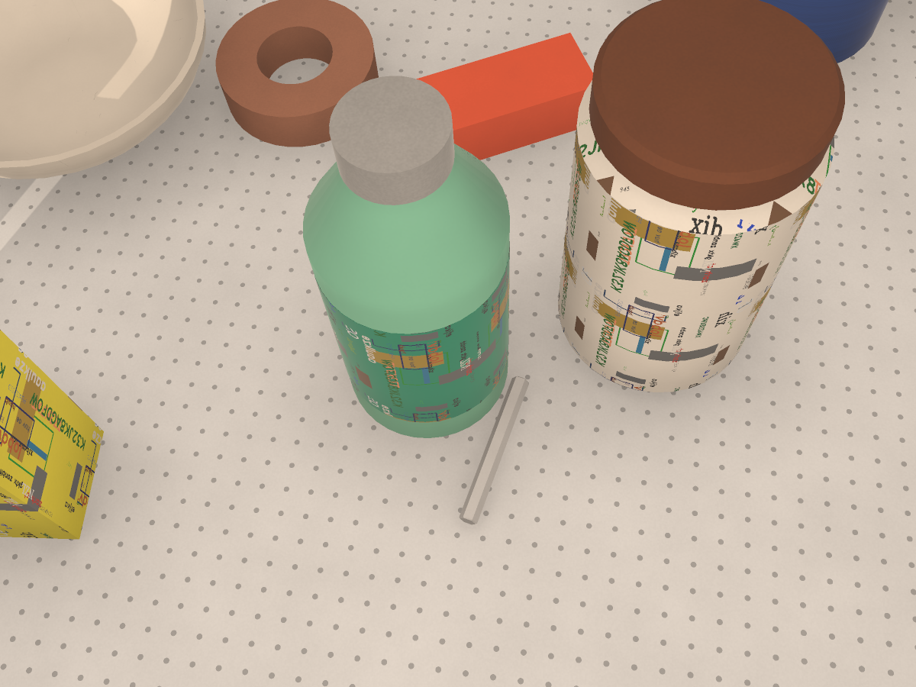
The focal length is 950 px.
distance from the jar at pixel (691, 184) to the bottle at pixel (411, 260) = 0.07 m
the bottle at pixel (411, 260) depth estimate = 0.25 m
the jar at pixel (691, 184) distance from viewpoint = 0.23 m
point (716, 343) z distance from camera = 0.31 m
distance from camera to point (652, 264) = 0.27 m
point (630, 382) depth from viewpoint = 0.33 m
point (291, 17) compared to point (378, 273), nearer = point (378, 273)
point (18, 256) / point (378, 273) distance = 0.20 m
